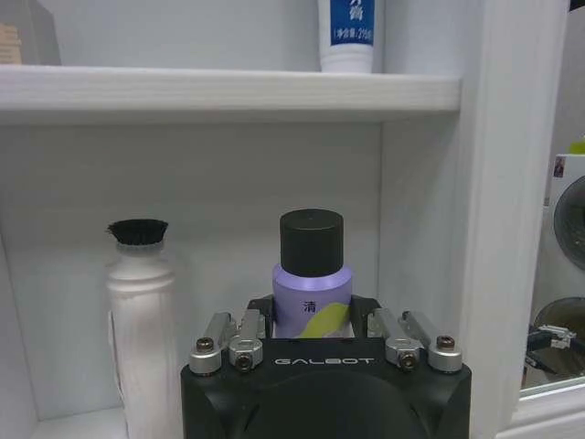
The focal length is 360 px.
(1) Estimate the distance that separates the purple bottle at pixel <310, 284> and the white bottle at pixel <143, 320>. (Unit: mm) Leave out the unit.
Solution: 98
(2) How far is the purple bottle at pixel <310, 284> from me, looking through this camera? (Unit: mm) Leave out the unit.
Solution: 188
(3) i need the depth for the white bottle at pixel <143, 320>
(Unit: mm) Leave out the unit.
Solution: 201
